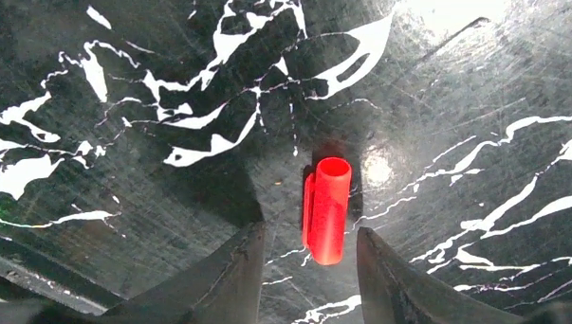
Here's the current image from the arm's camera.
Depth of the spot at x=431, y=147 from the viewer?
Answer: 0.129 metres
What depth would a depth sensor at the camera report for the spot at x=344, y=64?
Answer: 0.112 metres
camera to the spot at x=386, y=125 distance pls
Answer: 0.124 metres
